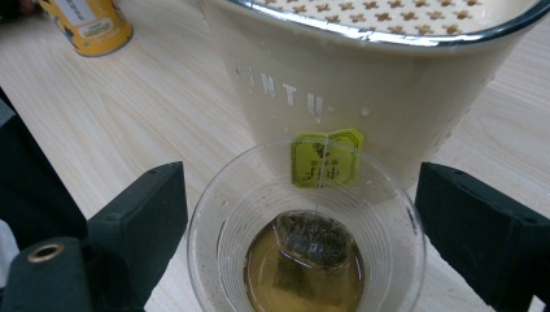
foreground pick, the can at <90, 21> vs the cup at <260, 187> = cup
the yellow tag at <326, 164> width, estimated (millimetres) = 25
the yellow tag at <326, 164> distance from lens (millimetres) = 112
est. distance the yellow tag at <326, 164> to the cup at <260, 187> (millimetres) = 30
